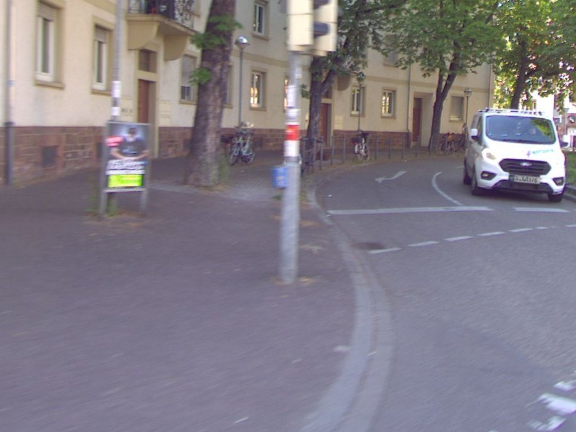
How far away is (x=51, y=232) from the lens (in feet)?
24.3

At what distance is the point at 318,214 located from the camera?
1024cm

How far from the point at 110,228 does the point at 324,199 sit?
6057 millimetres

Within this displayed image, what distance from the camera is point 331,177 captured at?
1835 cm

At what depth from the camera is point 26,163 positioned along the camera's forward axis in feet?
38.6

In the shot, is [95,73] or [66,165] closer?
[66,165]

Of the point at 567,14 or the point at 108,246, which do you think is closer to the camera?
the point at 108,246

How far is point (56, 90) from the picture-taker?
42.9 ft

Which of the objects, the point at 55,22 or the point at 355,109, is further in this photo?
the point at 355,109

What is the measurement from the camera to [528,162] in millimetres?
13384

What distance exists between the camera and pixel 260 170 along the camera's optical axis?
702 inches

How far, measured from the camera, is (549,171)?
13374 millimetres

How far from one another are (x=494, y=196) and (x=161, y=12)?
10.1m

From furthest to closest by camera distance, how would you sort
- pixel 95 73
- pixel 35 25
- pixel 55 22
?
pixel 95 73 > pixel 55 22 > pixel 35 25

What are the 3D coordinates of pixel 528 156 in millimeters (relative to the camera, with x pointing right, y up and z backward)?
(5195, 1234, -13452)

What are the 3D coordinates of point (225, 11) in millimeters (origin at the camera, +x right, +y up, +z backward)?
(-1213, 3802, -11885)

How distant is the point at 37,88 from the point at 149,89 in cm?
722

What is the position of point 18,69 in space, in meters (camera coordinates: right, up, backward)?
(-4.87, 2.56, -11.32)

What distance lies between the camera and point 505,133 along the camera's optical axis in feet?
47.6

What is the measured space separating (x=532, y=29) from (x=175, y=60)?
20839 mm

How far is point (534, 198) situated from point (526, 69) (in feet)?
84.9

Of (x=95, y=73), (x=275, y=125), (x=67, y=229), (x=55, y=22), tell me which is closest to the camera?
(x=67, y=229)

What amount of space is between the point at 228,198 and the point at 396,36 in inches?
845
